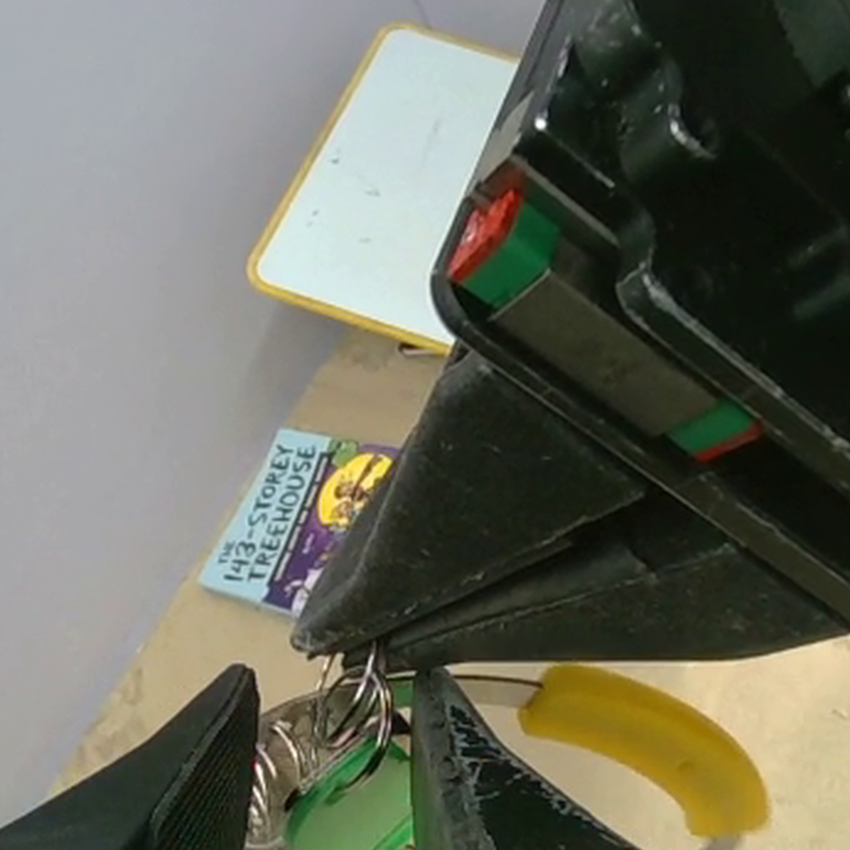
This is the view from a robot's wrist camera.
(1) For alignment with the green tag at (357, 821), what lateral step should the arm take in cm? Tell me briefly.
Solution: 0.3cm to the right, more or less.
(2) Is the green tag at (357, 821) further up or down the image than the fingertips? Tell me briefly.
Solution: The green tag at (357, 821) is further down in the image.
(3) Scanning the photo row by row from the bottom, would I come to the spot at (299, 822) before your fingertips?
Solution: Yes.
